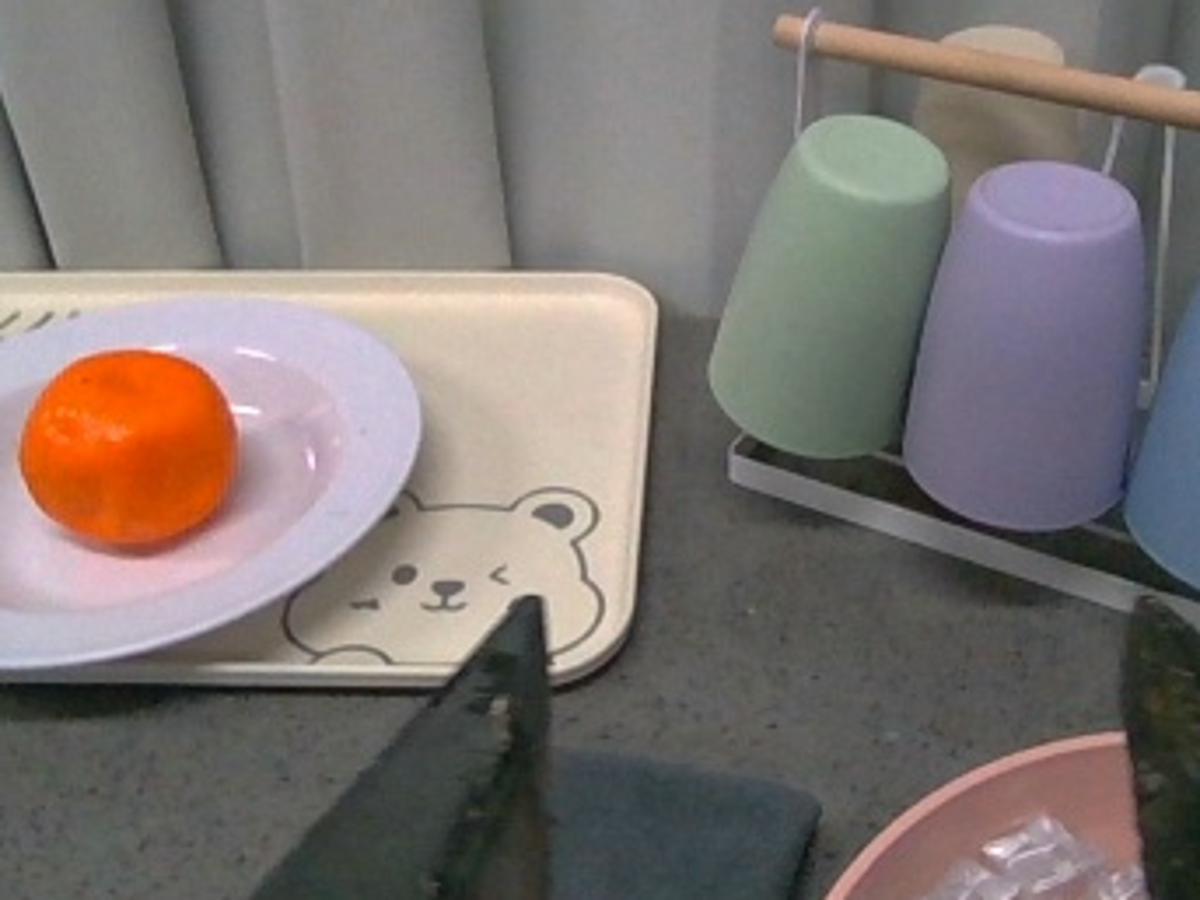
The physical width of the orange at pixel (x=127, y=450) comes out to eight centimetres.
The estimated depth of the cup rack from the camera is fifty-one centimetres.
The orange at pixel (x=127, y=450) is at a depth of fifty-one centimetres.
